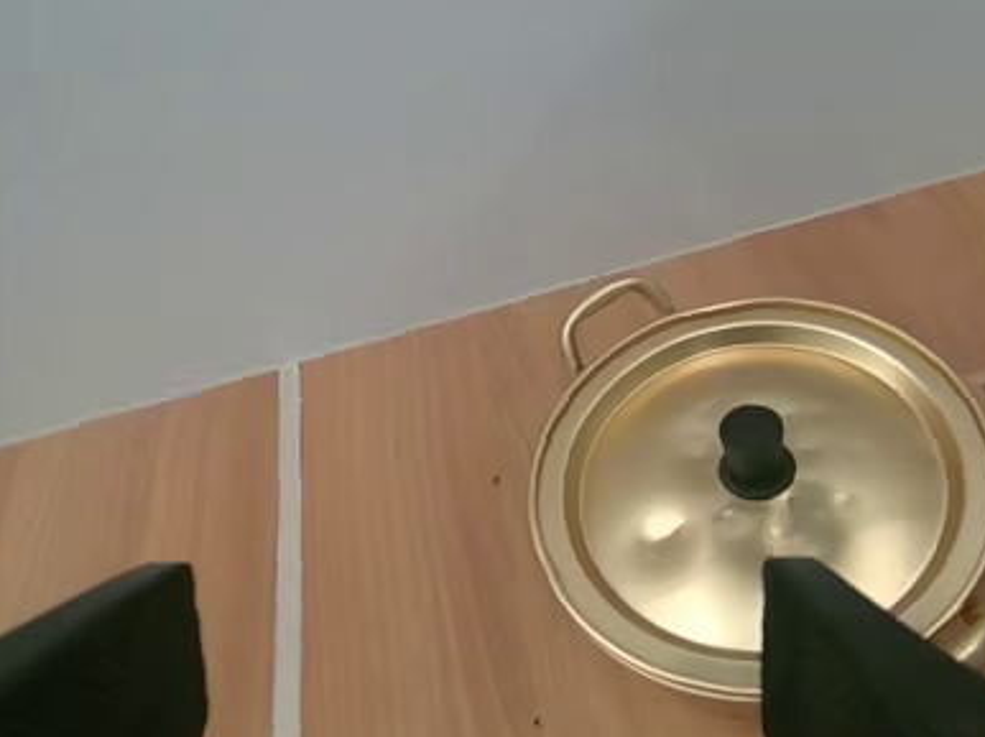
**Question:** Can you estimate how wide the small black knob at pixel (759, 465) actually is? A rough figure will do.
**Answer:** 23 millimetres

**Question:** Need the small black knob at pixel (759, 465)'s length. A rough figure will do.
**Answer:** 33 millimetres

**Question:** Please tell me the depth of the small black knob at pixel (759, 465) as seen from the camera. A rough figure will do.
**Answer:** 348 millimetres

